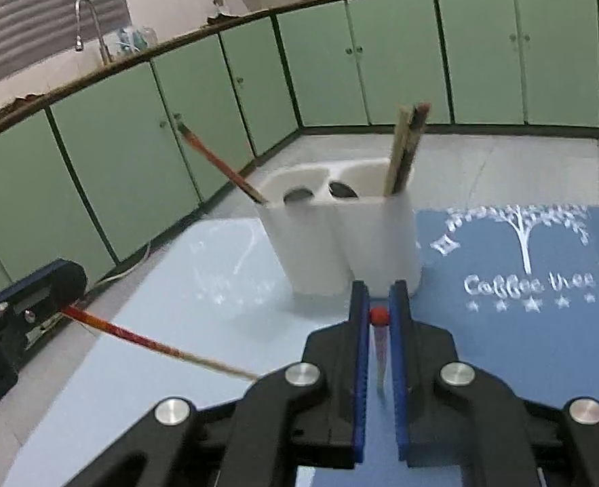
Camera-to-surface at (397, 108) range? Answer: about 2.02 meters
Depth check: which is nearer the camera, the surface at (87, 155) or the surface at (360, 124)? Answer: the surface at (87, 155)
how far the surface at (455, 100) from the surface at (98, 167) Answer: about 1.62 meters
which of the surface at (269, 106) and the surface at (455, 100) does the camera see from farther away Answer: the surface at (269, 106)
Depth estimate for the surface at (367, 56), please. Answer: about 1.93 meters
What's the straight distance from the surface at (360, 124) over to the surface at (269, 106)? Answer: about 0.51 meters
